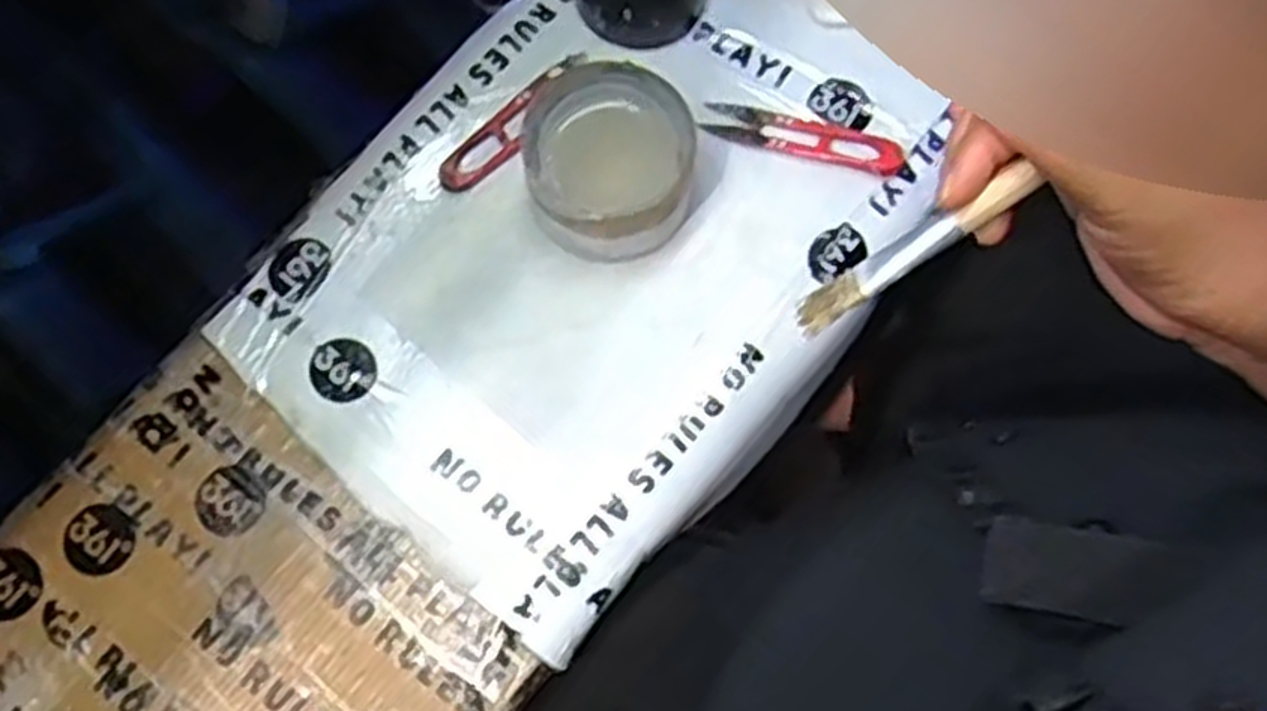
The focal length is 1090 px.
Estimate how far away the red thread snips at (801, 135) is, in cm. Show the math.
Endpoints: (698, 122), (901, 169)
Physical span ~ 10.9 cm
Span in pixels = sqrt((901 - 698)**2 + (169 - 122)**2) = 208 px
Distance from the camera = focal length * physical span / span in pixels = 1090 * 10.9 / 208 = 57.1 cm
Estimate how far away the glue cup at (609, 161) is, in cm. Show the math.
Endpoints: (609, 61), (609, 261)
Physical span ~ 9.9 cm
Span in pixels = 261 - 61 = 200 px
Distance from the camera = focal length * physical span / span in pixels = 1090 * 9.9 / 200 = 54.0 cm
